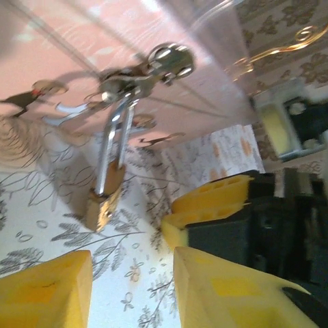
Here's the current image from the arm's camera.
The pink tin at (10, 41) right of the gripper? Nope
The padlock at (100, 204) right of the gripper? Nope
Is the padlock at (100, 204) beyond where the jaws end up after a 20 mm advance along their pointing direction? Yep
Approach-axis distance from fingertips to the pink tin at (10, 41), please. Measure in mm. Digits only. 11
